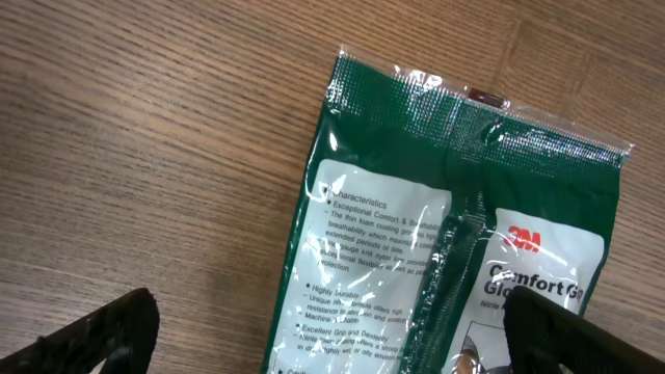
If this photo were rotated a quarter turn clockwise, which part would the green plastic glove packet near (455, 208) end up in, top or bottom? bottom
Gripper's trailing side when heading for the green plastic glove packet near (455, 208), camera view: left or right? left
